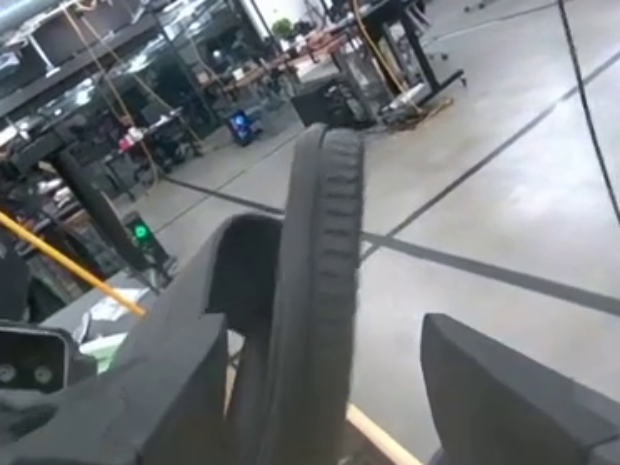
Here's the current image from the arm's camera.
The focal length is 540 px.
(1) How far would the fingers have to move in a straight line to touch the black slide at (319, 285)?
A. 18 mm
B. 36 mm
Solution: A
